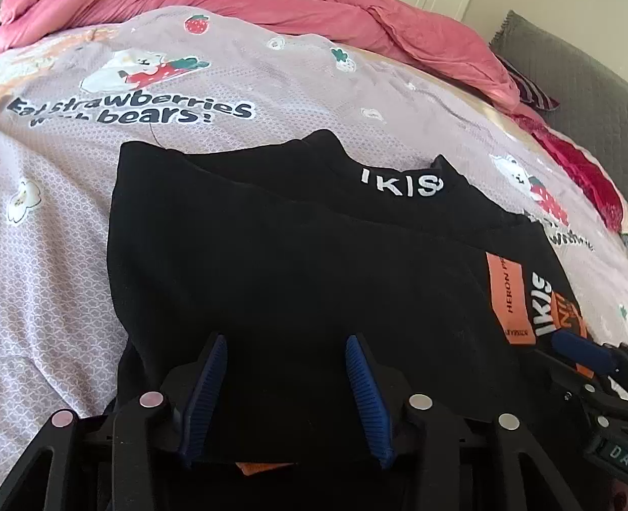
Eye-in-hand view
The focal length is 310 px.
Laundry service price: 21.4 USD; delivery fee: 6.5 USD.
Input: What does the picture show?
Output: A folded black garment with white lettering and orange patches lies on a patterned bed, with black and blue gripper fingers in front of it.
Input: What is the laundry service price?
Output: 21.4 USD
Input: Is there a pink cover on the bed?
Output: Yes, there is a pink cover at the back of the bed.
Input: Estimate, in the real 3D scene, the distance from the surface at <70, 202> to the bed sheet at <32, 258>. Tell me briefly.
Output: About 0.042 metres apart.
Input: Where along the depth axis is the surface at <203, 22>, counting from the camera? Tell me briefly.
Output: Its depth is about 0.420 metres.
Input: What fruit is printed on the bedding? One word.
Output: Strawberries
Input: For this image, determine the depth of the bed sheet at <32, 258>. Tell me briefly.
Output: Depth: 0.106 metres.
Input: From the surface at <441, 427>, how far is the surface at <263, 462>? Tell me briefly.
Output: Roughly 0.062 metres in a straight line.
